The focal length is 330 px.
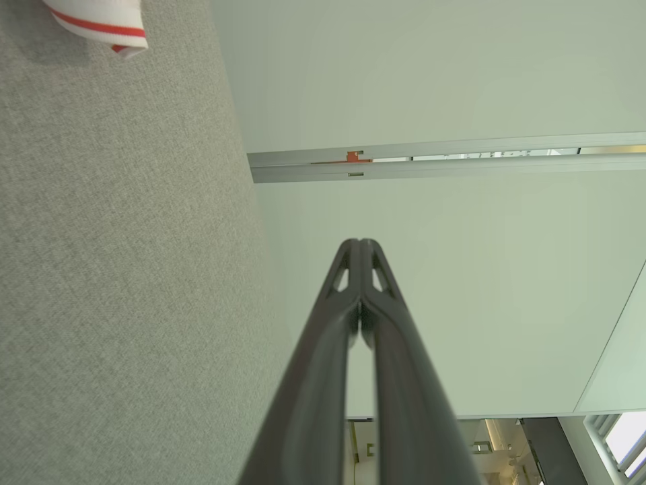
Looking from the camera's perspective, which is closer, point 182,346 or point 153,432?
point 153,432

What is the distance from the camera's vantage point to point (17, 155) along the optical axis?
0.14 m

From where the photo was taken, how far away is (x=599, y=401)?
1.09 metres

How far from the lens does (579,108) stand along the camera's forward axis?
605mm

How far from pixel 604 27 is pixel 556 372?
3.252 ft

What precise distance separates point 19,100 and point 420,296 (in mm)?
879

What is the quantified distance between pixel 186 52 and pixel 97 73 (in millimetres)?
110

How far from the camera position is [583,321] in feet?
2.94

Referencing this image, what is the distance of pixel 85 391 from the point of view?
179mm

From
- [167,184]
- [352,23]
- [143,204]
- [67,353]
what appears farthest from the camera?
[352,23]

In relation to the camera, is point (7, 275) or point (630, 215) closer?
point (7, 275)

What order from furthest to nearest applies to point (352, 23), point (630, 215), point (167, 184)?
point (630, 215), point (352, 23), point (167, 184)

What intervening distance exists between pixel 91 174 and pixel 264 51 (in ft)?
1.80

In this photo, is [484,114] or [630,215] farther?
[630,215]

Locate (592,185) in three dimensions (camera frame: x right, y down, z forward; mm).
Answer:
(612, -129, 685)

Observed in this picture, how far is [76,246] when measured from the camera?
0.571ft

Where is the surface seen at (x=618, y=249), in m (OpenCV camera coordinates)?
(0.751, 0.019, 0.762)

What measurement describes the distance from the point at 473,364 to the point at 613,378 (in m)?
0.50

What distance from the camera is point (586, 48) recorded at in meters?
0.55

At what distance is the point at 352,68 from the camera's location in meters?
0.62

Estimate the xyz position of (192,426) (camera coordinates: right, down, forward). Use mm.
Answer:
(-103, 146, 269)

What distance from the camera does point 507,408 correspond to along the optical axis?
1131 millimetres
